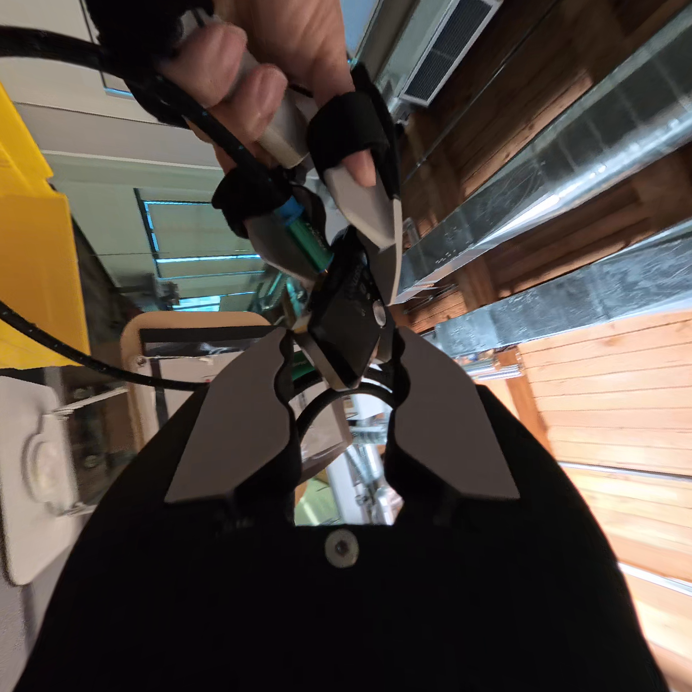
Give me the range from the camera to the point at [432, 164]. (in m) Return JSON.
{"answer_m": 2.681}
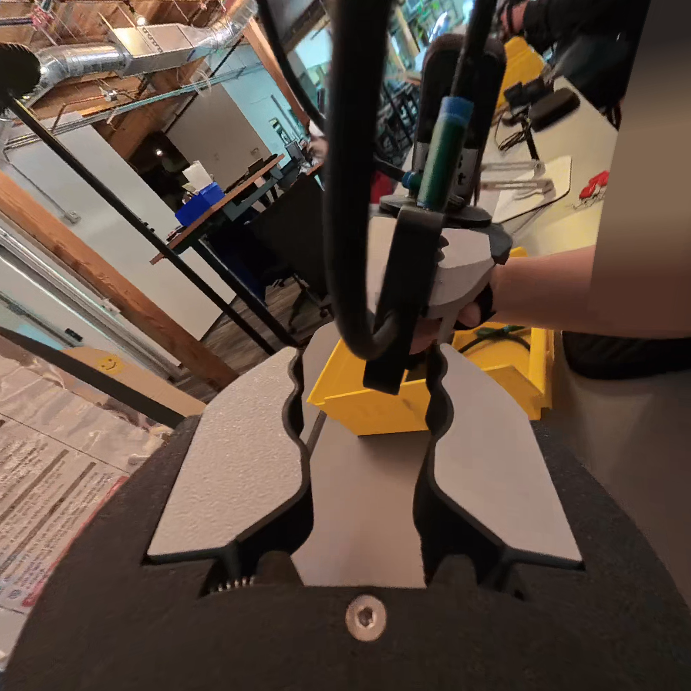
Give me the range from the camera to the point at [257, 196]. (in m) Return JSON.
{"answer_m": 2.718}
